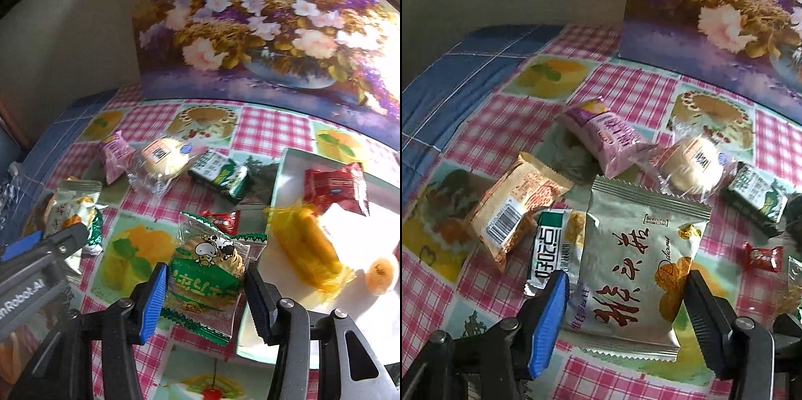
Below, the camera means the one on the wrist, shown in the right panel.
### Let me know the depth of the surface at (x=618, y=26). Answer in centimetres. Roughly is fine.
Close to 42 centimetres.

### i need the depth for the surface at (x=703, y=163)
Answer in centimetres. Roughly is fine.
Depth: 21 centimetres.

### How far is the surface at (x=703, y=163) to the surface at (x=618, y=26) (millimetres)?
Around 385 millimetres.

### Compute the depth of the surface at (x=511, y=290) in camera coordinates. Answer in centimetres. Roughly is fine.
Roughly 20 centimetres.

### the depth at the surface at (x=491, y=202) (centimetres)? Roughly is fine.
Approximately 20 centimetres.

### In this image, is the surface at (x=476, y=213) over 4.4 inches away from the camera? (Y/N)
Y.

